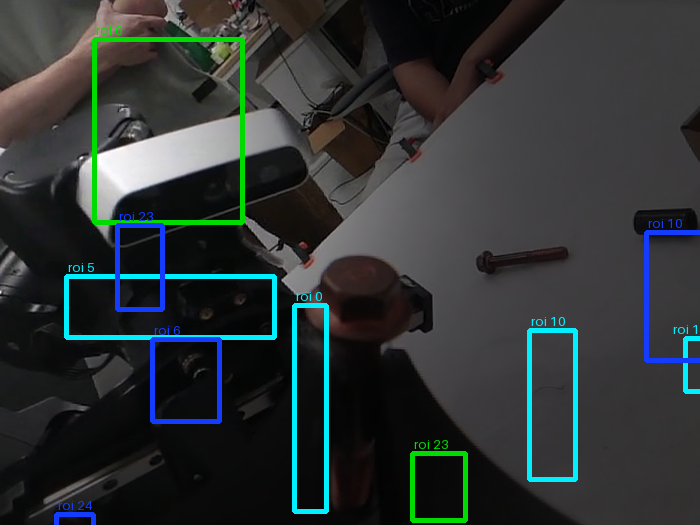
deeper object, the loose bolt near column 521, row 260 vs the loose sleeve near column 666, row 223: the loose bolt
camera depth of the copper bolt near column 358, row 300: 9.0 centimetres
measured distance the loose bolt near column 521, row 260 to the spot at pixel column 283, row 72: 198.6 centimetres
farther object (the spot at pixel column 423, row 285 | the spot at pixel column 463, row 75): the spot at pixel column 463, row 75
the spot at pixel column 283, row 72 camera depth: 219.8 centimetres
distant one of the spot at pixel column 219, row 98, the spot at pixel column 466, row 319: the spot at pixel column 219, row 98
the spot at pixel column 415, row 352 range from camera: 44.0 centimetres
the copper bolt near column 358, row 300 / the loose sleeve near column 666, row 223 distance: 31.9 centimetres
